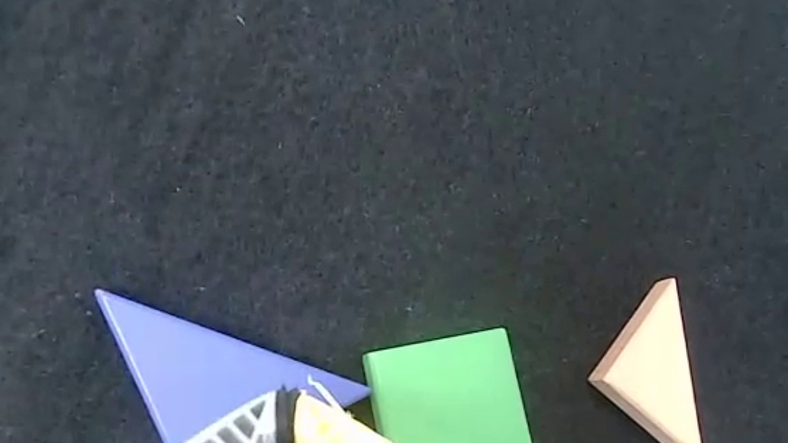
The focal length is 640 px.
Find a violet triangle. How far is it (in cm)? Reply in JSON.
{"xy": [187, 364], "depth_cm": 14.4}
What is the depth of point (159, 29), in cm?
16.0
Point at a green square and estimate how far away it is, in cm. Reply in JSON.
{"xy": [450, 408], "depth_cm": 15.0}
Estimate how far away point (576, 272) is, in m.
0.171
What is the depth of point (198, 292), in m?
0.153
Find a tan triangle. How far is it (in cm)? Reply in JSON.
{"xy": [655, 372], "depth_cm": 16.3}
